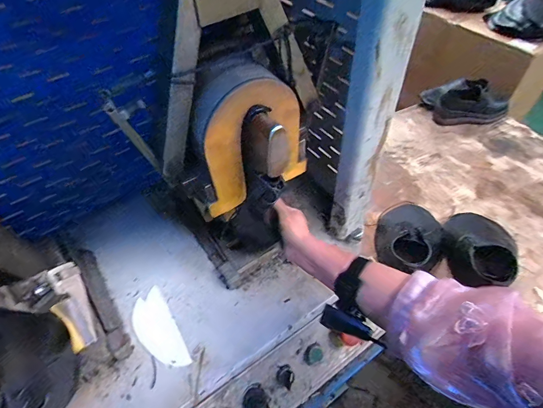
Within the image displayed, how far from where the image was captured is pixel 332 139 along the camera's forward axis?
67.3 cm

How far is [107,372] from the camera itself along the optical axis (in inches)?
21.69

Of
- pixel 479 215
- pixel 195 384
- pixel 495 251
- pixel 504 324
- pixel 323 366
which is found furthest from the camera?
pixel 479 215

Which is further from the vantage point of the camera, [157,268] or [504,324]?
[157,268]

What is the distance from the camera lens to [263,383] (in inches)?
22.32

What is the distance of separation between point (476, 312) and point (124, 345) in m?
0.516

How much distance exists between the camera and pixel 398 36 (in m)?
0.392

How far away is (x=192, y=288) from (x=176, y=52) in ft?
1.445

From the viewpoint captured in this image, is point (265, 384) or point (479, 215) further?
point (479, 215)

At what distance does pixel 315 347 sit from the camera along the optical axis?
1.978 feet

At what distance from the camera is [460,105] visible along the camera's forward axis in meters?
1.221

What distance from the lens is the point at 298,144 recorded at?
17.84 inches

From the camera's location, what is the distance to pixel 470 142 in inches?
46.32

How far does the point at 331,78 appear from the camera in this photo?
0.589 metres

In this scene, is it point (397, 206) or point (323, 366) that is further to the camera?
point (397, 206)

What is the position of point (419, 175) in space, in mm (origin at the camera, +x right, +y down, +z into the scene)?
(463, -88, 1078)

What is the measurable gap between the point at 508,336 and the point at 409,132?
3.369ft

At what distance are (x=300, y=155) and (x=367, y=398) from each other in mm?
1089

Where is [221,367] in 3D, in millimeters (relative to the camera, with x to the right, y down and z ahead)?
(-81, 264, 555)

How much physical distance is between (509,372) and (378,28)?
1.225ft

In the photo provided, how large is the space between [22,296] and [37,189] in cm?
27.0

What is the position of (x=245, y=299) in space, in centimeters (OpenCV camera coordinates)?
(-4.7, 17.4, 62.5)

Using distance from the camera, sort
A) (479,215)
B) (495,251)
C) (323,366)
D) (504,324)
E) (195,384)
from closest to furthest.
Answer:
(504,324) < (195,384) < (323,366) < (495,251) < (479,215)
